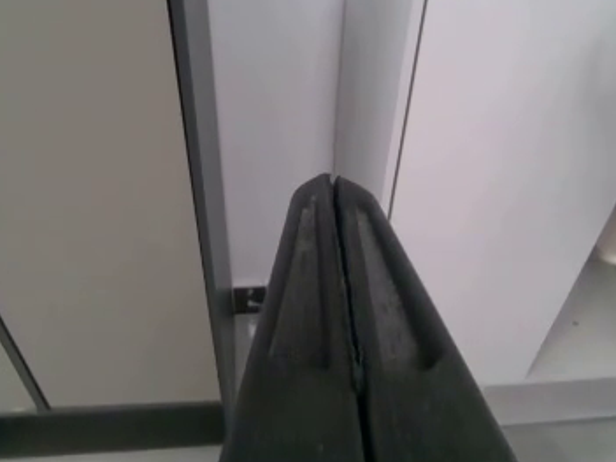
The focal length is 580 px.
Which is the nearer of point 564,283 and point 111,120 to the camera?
point 111,120

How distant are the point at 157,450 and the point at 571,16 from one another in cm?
85.3

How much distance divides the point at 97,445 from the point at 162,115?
0.667 meters

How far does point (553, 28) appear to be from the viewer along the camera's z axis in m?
0.470

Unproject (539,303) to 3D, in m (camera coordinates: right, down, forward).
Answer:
(0.294, 0.092, 0.756)

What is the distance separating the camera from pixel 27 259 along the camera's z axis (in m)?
0.594

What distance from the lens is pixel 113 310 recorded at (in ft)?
2.173

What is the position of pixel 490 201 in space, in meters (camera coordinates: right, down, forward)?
(0.186, -0.031, 0.604)

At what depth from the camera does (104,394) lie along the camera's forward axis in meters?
0.801

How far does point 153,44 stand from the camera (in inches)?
17.16

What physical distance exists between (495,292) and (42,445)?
73.7 cm

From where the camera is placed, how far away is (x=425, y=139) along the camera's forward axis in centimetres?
53.1

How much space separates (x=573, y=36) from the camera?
18.78 inches

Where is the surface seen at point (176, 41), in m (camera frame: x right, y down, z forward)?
(-0.101, -0.144, 0.435)

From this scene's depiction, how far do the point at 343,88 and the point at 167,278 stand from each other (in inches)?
13.74

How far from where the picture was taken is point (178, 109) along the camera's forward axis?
47.7 centimetres

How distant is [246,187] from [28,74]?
0.516 m

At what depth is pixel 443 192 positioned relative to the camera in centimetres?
58.5

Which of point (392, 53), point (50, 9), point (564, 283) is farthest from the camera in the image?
point (564, 283)

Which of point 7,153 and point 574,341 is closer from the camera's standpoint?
point 7,153

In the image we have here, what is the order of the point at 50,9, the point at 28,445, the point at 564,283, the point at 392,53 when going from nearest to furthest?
the point at 50,9 < the point at 392,53 < the point at 564,283 < the point at 28,445

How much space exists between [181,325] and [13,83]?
0.347 m

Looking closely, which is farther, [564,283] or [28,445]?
[28,445]
